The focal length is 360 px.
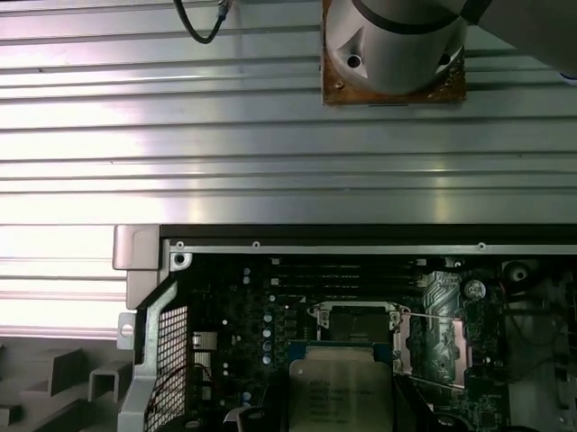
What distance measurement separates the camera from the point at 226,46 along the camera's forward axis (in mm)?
410

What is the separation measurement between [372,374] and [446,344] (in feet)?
0.705

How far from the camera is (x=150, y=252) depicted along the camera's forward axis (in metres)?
0.226

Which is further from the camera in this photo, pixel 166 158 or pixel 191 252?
pixel 166 158

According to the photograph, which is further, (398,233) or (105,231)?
(105,231)

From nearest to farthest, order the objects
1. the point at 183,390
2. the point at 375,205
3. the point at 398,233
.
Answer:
the point at 398,233 → the point at 183,390 → the point at 375,205

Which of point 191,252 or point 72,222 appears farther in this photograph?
point 72,222

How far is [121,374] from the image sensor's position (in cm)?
34.4

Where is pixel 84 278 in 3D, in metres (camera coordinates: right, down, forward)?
(-0.228, 0.064, 0.395)

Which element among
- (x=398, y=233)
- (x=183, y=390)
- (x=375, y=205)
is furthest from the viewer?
(x=375, y=205)

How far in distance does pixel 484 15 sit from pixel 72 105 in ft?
1.411

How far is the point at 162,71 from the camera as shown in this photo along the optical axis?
412 millimetres

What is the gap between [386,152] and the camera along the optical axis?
1.267ft

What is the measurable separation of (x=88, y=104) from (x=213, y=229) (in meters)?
0.304

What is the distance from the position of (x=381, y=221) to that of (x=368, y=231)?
0.172 metres

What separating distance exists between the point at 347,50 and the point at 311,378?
32.6cm

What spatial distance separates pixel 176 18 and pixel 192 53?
0.048m

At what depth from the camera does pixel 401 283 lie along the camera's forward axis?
13.87 inches

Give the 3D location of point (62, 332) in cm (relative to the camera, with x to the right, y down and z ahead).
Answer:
(-25.0, 12.3, 39.2)

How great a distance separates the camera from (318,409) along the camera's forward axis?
5.40 inches

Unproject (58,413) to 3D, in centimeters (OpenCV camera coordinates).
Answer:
(-22.4, 18.7, 34.4)

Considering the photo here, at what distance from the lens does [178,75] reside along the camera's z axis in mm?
410

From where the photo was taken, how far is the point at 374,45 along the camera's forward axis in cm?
32.1
